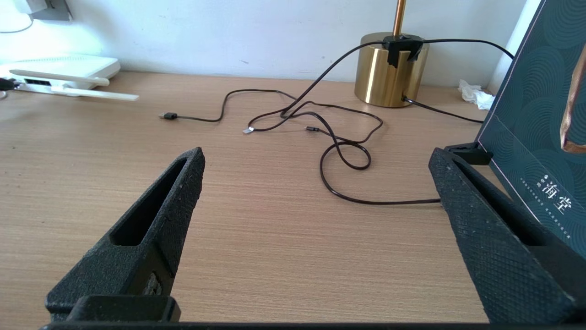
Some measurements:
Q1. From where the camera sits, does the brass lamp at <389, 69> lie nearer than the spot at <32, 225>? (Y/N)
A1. N

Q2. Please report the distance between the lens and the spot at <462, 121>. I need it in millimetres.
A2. approximately 505 mm

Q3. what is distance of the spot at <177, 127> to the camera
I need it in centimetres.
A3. approximately 47.1 cm

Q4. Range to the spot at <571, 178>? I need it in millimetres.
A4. approximately 291 mm

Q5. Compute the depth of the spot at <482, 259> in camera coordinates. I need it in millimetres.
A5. approximately 84 mm

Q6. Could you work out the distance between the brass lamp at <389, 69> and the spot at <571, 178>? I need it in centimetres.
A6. approximately 29.0 cm

